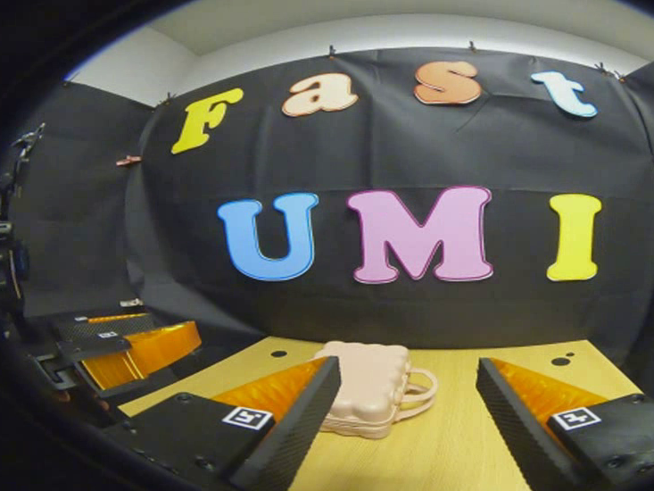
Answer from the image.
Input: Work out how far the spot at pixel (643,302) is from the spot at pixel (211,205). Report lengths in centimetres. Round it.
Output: roughly 154 centimetres
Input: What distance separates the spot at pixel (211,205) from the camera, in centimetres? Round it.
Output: roughly 93 centimetres
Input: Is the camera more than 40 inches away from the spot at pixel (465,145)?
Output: no
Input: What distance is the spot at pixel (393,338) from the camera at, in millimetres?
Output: roughly 794 millimetres
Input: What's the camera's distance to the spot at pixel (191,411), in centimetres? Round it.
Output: roughly 8 centimetres
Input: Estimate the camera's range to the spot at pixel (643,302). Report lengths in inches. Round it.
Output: roughly 18 inches
